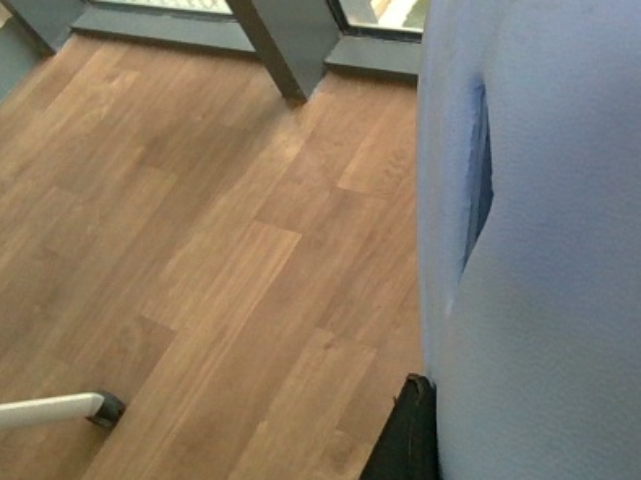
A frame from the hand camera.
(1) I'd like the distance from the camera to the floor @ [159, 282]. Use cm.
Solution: ~105.4 cm.
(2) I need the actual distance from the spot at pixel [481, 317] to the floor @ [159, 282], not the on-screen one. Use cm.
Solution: ~102.2 cm.
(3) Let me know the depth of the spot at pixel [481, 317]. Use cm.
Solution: ~7.0 cm.
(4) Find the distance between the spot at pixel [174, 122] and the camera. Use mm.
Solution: ~1302 mm.
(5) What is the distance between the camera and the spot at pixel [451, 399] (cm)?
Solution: ~7.3 cm.
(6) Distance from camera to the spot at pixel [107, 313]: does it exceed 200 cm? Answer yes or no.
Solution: No.
